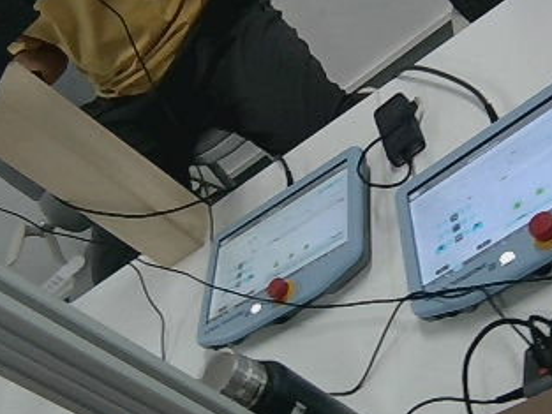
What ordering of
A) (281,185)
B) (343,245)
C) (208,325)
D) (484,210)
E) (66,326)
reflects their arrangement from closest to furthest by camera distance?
(66,326)
(484,210)
(343,245)
(208,325)
(281,185)

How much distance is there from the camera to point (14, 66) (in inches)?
49.01

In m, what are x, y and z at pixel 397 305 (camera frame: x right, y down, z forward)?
(0.140, 0.114, 0.928)

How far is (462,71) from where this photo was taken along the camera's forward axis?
110.9cm

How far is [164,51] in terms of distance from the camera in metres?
1.588

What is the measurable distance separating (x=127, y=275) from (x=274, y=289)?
1.723ft

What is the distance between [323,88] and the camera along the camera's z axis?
146.5 cm

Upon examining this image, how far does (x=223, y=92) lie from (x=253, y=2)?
197 mm

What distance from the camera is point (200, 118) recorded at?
64.50 inches

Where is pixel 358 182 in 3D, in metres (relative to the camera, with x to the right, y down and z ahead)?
(0.110, -0.033, 1.077)

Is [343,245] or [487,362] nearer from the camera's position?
[487,362]

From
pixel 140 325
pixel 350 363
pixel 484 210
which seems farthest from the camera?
pixel 140 325

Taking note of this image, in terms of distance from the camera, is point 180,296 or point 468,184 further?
point 180,296

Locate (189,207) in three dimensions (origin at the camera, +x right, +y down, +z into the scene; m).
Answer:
(-0.140, 0.000, 1.360)

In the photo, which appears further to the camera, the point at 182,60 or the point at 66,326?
the point at 182,60

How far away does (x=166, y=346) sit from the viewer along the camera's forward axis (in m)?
1.262

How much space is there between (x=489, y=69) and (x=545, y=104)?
0.186 metres

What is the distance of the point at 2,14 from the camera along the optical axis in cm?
110.3

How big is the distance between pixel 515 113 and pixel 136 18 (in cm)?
87.9

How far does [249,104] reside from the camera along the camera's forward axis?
1501 mm

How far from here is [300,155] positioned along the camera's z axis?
1.289 m

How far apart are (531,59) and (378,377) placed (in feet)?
1.479

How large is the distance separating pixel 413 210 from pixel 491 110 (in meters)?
0.161
